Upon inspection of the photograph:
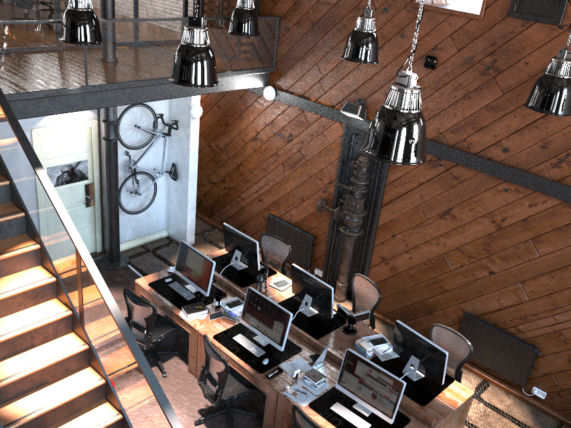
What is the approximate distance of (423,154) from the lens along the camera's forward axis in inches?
158

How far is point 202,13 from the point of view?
9.51 m

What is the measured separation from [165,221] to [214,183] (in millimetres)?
1132

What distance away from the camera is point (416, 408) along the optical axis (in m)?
6.08

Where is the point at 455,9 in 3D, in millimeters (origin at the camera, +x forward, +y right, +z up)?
(7208, 2060, 2477)

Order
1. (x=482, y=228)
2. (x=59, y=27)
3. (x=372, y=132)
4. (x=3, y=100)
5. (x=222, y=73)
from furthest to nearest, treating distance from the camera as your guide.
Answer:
1. (x=222, y=73)
2. (x=482, y=228)
3. (x=59, y=27)
4. (x=3, y=100)
5. (x=372, y=132)

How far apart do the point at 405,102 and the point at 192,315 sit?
172 inches

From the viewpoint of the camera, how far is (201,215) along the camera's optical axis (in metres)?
11.4

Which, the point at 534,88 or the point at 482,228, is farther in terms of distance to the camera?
the point at 482,228

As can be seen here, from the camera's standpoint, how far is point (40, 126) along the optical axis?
8382 mm

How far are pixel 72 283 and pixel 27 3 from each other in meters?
4.65

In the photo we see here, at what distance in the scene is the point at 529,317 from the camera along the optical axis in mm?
7305

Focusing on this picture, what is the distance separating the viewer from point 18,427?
15.7 feet

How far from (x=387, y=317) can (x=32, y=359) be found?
5.28 m

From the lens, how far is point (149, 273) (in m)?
9.46

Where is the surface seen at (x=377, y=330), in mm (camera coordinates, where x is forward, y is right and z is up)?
(8682, 1355, -1715)

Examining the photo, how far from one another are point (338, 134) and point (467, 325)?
3.22m

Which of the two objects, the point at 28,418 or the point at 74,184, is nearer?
the point at 28,418

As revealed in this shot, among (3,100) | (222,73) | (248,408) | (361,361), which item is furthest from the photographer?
(222,73)

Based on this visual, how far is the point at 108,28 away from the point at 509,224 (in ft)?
17.4

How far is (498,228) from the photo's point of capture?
730 centimetres

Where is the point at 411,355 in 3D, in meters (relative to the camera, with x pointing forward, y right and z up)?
(6.62, 1.41, -1.60)
